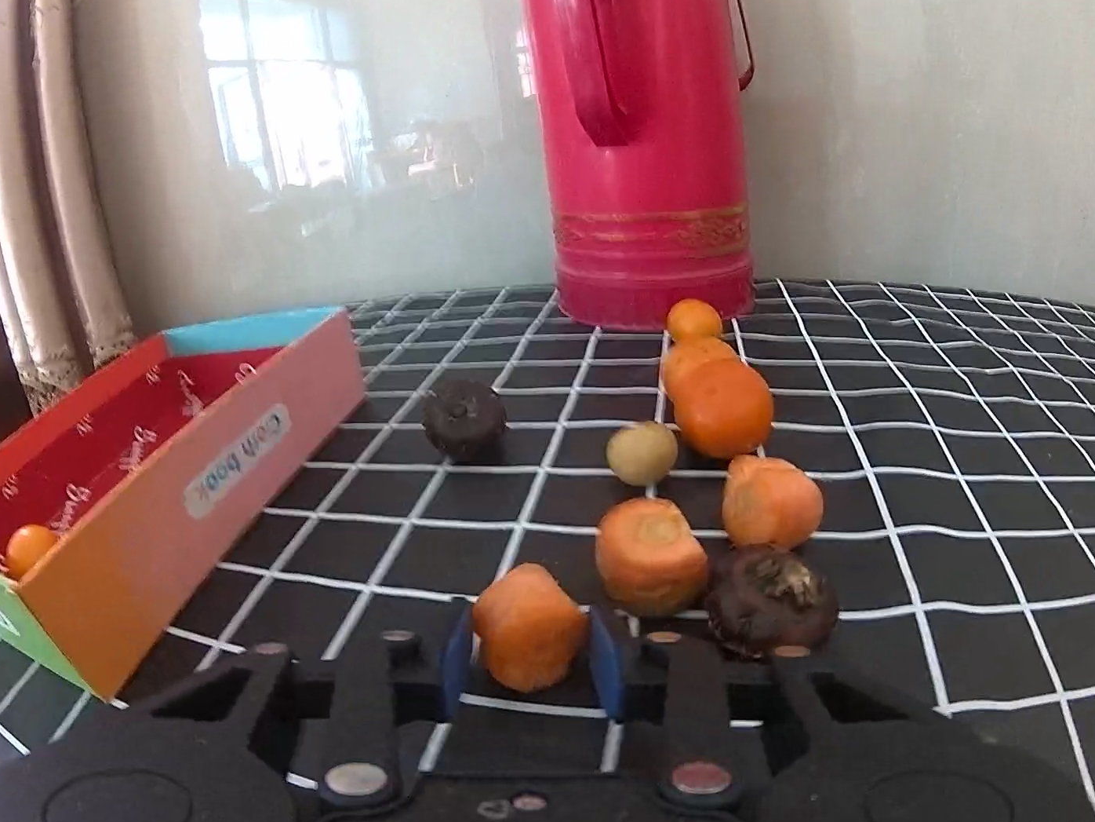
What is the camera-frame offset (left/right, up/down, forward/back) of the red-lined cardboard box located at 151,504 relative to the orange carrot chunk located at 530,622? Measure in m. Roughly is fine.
left 0.14, up 0.02, forward 0.05

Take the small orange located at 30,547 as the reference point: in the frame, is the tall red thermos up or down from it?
up

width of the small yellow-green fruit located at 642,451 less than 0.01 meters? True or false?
false

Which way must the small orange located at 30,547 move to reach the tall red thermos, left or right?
right

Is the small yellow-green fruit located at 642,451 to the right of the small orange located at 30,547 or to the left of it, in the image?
right

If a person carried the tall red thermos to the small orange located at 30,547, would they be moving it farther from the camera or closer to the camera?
closer

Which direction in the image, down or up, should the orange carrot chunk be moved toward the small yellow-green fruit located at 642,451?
up

